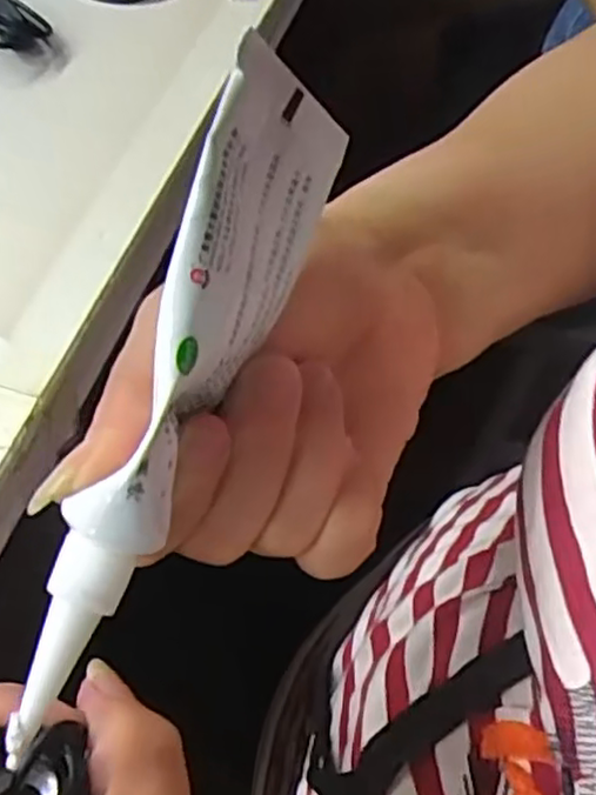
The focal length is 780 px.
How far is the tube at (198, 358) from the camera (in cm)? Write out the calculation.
Endpoints: (287, 64), (17, 768)
Real size: about 15.5 cm
Apparent size = sqrt((287 - 17)^2 + (768 - 64)^2) = 754 px
Depth = focal length * real size / apparent size = 780 * 15.5 / 754 = 16.0 cm
